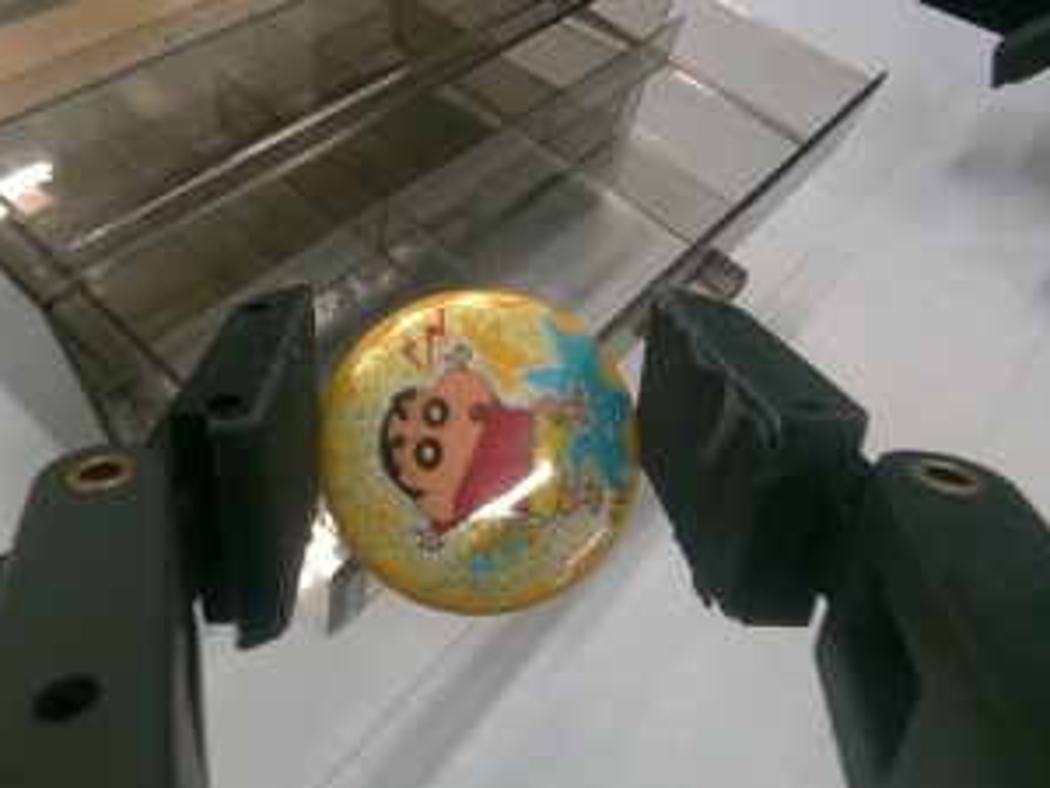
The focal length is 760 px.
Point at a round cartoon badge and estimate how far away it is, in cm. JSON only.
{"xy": [477, 422], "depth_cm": 9.4}
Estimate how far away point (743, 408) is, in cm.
8.4
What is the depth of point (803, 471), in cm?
7.8
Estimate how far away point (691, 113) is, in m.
0.274
